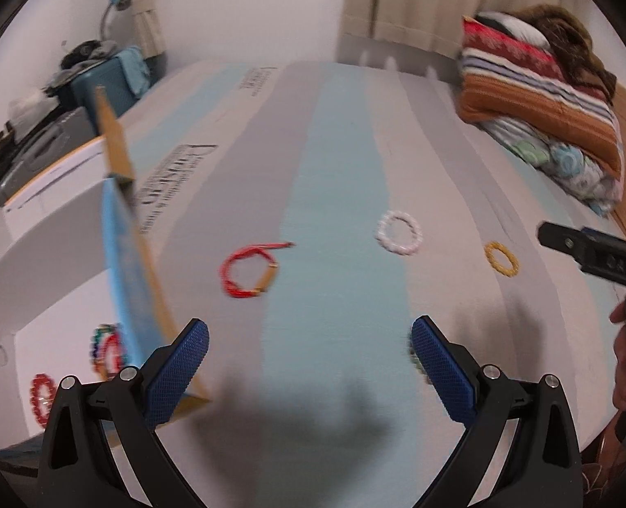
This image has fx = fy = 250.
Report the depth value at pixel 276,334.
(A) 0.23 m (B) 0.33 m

A

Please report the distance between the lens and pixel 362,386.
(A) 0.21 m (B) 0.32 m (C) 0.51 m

A

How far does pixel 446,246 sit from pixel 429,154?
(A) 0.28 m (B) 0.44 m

A

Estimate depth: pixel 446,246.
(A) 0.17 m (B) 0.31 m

B

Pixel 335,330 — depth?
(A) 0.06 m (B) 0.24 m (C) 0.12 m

B

